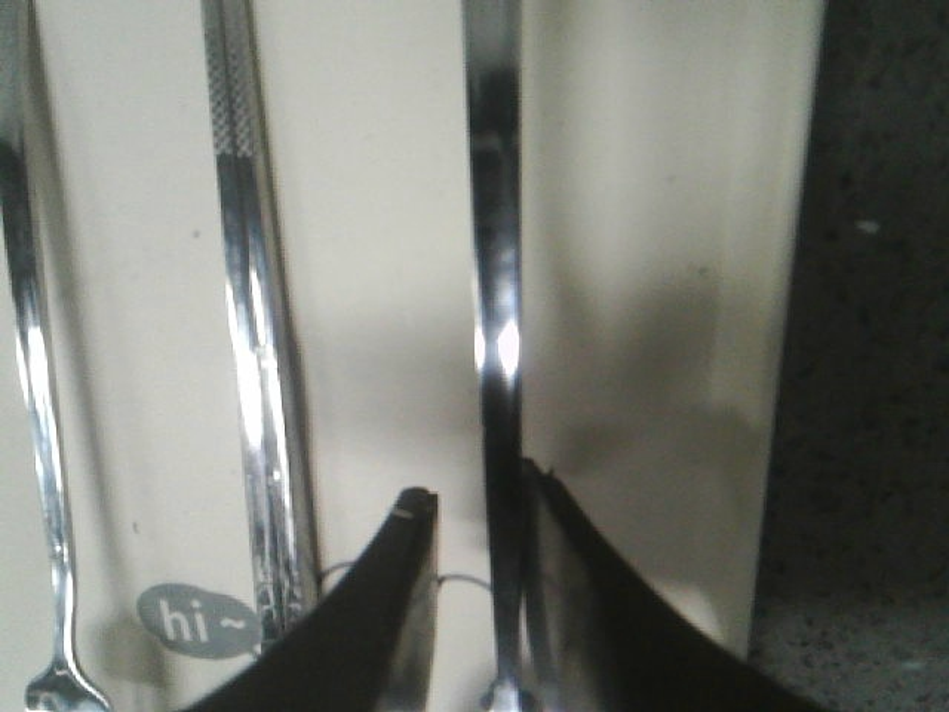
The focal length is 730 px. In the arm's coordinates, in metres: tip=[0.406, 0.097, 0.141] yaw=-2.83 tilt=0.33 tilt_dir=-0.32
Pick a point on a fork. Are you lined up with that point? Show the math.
Fork: at (61, 689)
Going straight down, the gripper lands at: (512, 499)
Gap right in the picture ~ -0.098 m
Gap up in the picture ~ -0.047 m
Picture right, in the arm's axes = (cos(yaw), sin(yaw)) = (cos(-2.83), sin(-2.83)) = (-0.952, -0.307)
Picture up, in the arm's axes = (-sin(yaw), cos(yaw)) = (0.307, -0.952)
Move = gap right * picture right + gap up * picture up = -0.098 * (-0.952, -0.307) + (-0.047) * (0.307, -0.952) = (0.079, 0.075) m
New position = tip + move = (0.406, 0.097) + (0.079, 0.075) = (0.485, 0.172) m
Distance to move = sqrt(0.079**2 + 0.075**2) = 0.109 m
Lined up (within 0.02 m)? 0.109 >= 0.02, so no
